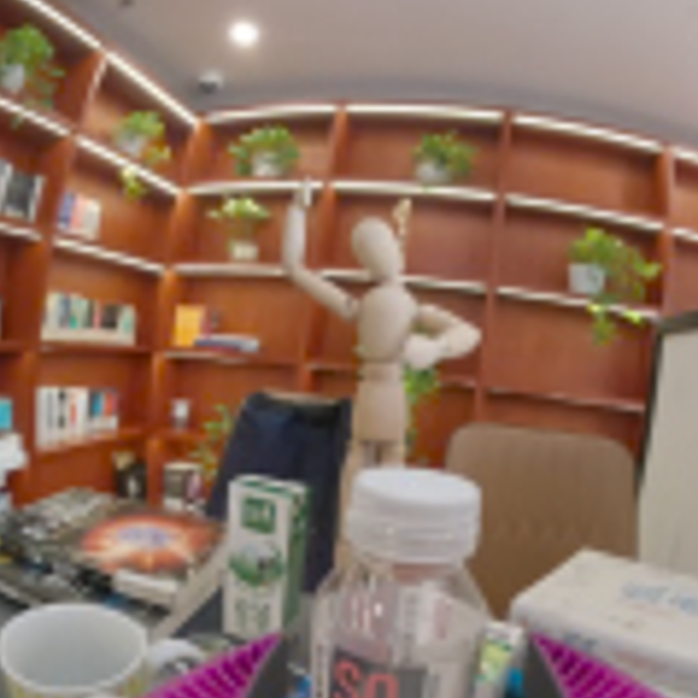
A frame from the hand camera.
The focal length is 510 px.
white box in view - yes
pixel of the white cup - (73, 659)
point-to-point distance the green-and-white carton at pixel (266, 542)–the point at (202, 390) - 7.8 feet
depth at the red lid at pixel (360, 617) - not in the image
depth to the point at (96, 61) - 5.6 feet
